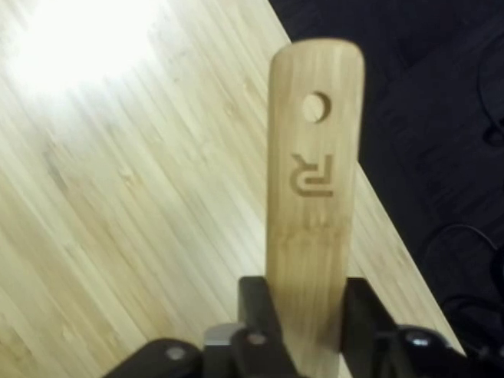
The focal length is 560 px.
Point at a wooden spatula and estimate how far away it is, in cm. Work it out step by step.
Pixel: (317, 66)
Edges: (267, 221), (350, 226)
Size in the image = √((350 - 267)² + (226 - 221)²) = 83 px
Real size ≈ 2.3 cm
Depth = focal length × real size / size in the image = 560 × 2.3 / 83 = 15.5 cm
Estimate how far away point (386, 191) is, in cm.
126.8
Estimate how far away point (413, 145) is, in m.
1.275
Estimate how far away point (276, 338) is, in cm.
12.9
